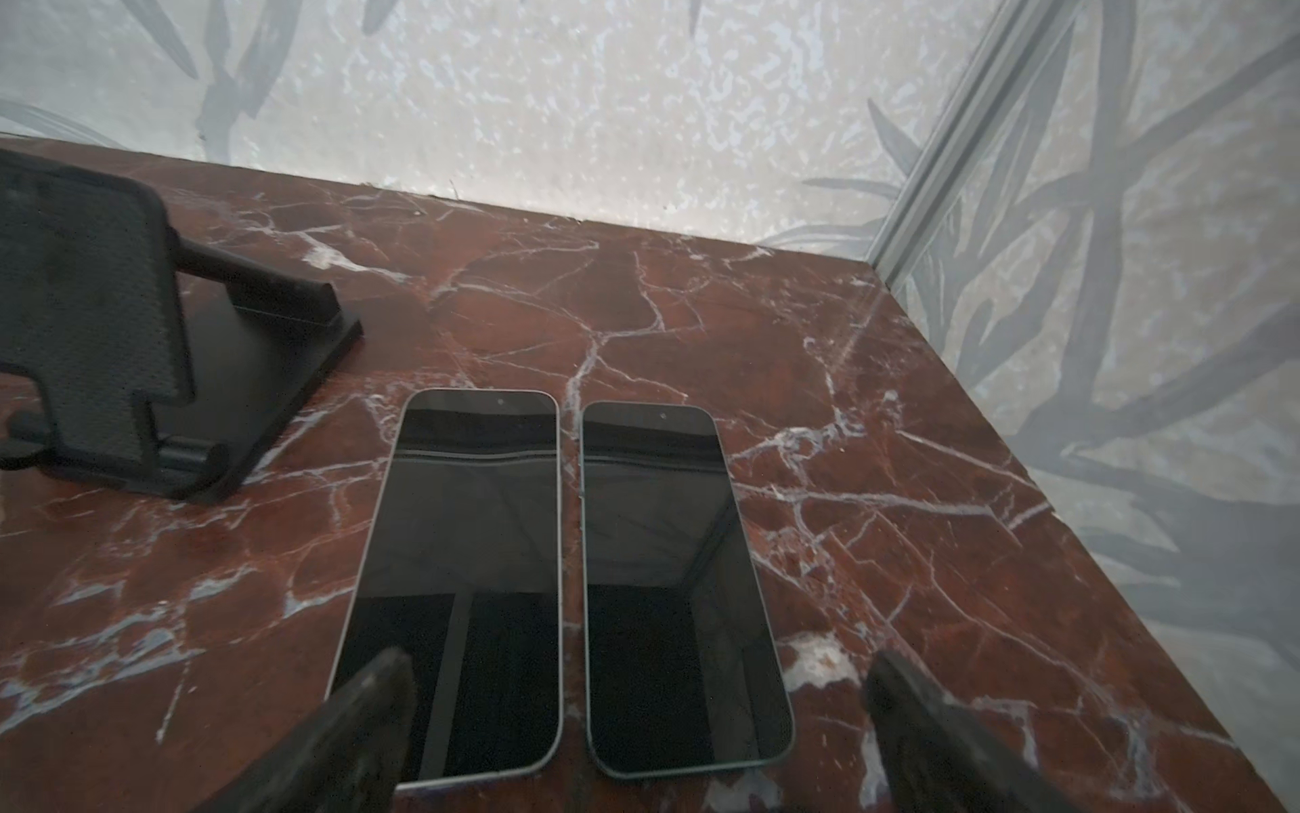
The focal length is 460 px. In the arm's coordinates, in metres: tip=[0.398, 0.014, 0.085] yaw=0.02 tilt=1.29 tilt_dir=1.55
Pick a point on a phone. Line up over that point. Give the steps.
Phone: at (688, 704)
Going straight down, the gripper lands at: (594, 758)
Error right in the image: about 0.030 m
Error up in the image: about 0.015 m
Image right, in the arm's axes = (cos(yaw), sin(yaw)) = (cos(0.02), sin(0.02)) = (1.000, 0.020)
Image up, in the arm's axes = (-sin(yaw), cos(yaw)) = (-0.020, 1.000)
Move = error right * image right + error up * image up = 0.030 * (1.000, 0.020) + 0.015 * (-0.020, 1.000) = (0.030, 0.016) m
New position = tip + move = (0.398, 0.014) + (0.030, 0.016) = (0.428, 0.030) m
Distance to move = sqrt(0.030^2 + 0.016^2) = 0.034 m
Lined up before the move (within 0.02 m)? 0.034 >= 0.02, so no
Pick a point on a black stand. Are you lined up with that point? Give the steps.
Black stand: at (173, 396)
Going straight down, the gripper lands at: (594, 758)
Error right in the image: about -0.147 m
Error up in the image: about 0.080 m
Image right, in the arm's axes = (cos(yaw), sin(yaw)) = (cos(0.02), sin(0.02)) = (1.000, 0.020)
Image up, in the arm's axes = (-sin(yaw), cos(yaw)) = (-0.020, 1.000)
Move = error right * image right + error up * image up = -0.147 * (1.000, 0.020) + 0.080 * (-0.020, 1.000) = (-0.149, 0.077) m
New position = tip + move = (0.398, 0.014) + (-0.149, 0.077) = (0.249, 0.091) m
Distance to move = sqrt((-0.149)^2 + 0.077^2) = 0.168 m
Lined up (within 0.02 m)? 0.168 >= 0.02, so no
